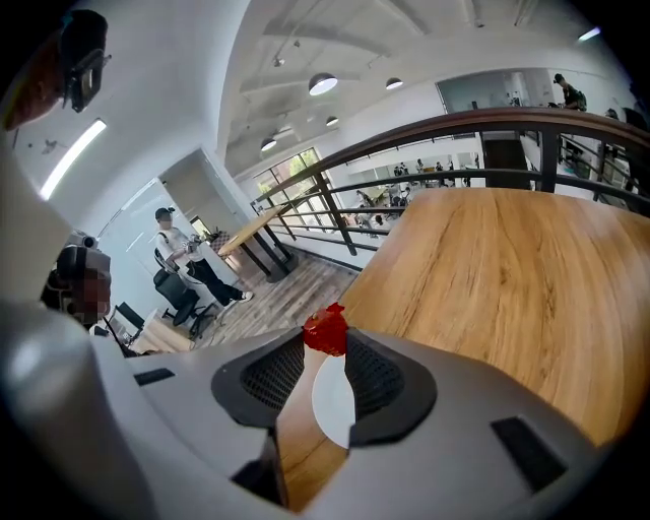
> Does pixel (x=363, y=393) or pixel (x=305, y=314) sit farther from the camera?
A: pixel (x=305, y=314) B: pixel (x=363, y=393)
A
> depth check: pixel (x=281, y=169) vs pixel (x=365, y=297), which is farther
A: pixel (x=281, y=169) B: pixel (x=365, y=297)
A
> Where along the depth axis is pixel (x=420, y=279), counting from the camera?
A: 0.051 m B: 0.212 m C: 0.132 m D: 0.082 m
B
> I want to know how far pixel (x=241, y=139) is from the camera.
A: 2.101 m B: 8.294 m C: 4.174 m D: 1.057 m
A
